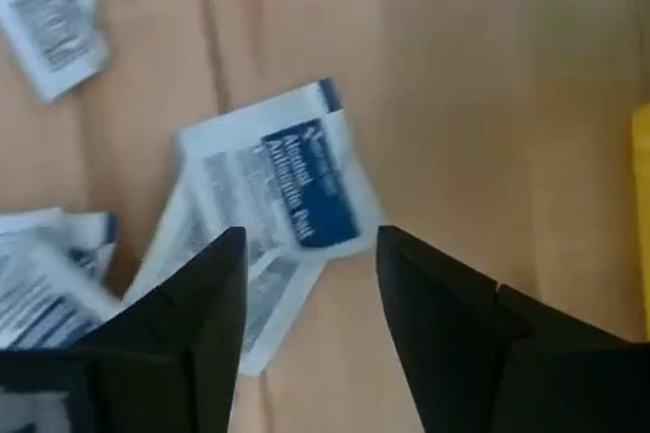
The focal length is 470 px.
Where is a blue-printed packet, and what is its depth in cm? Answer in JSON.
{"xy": [278, 205], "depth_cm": 14.8}
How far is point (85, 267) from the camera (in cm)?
13.5
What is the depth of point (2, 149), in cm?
15.1
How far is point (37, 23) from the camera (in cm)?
14.7
